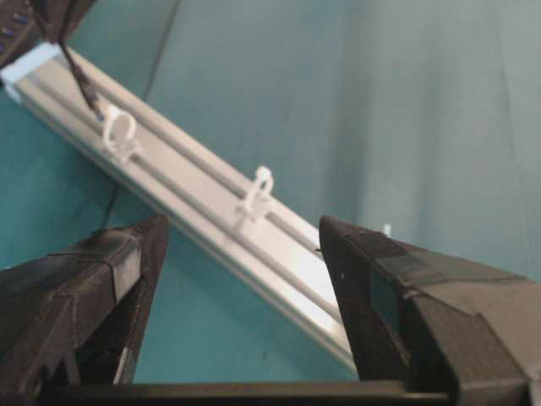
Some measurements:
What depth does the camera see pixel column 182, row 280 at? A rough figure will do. Somewhere near 40cm.
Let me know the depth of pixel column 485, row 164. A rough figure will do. Around 47cm.
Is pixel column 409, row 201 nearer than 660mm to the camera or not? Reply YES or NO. YES
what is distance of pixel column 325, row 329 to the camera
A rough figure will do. Approximately 36cm.
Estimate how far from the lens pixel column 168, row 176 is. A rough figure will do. It's roughly 41cm from the lens.
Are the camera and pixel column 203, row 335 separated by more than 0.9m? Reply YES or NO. NO
